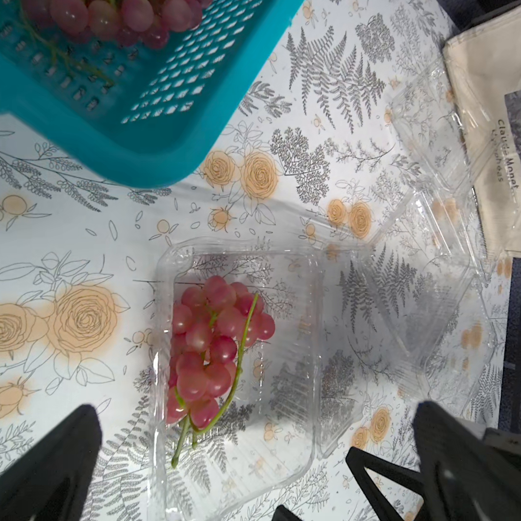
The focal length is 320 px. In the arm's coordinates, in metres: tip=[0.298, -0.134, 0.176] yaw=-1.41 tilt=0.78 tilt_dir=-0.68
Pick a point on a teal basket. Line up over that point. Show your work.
Teal basket: at (95, 146)
Going straight down, the gripper lands at: (114, 316)
Error right in the picture ≈ -0.033 m
Error up in the picture ≈ 0.080 m
Picture right, in the arm's axes = (cos(yaw), sin(yaw)) = (cos(-1.41), sin(-1.41)) = (0.160, -0.987)
Picture up, in the arm's axes = (-sin(yaw), cos(yaw)) = (0.987, 0.160)
Move = error right * picture right + error up * picture up = -0.033 * (0.160, -0.987) + 0.080 * (0.987, 0.160) = (0.074, 0.045) m
Target = tip + move = (0.298, -0.134) + (0.074, 0.045) = (0.372, -0.089) m
Distance to move = sqrt(0.074^2 + 0.045^2) = 0.087 m
Already lined up (within 0.02 m)? 0.087 >= 0.02, so no
